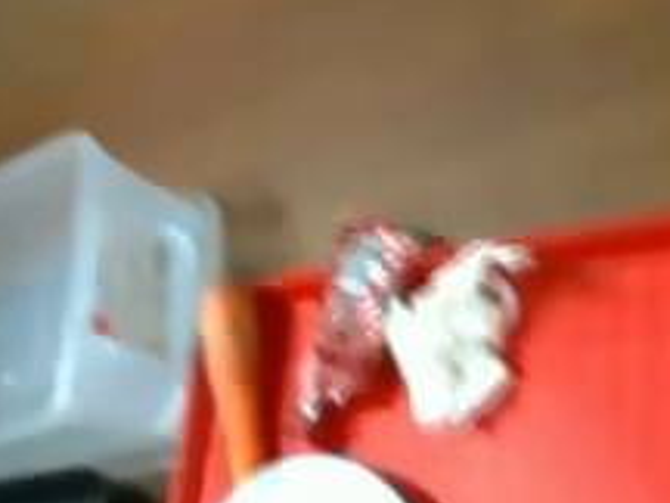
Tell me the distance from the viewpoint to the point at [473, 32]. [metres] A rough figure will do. 0.60 metres, roughly.
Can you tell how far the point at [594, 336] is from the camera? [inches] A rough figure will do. 19 inches from the camera.
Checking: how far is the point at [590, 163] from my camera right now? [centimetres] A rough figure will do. 52 centimetres from the camera.
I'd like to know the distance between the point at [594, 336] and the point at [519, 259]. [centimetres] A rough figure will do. Roughly 5 centimetres.
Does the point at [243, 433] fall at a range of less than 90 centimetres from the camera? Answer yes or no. yes
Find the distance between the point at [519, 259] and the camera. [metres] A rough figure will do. Estimated at 0.48 metres.
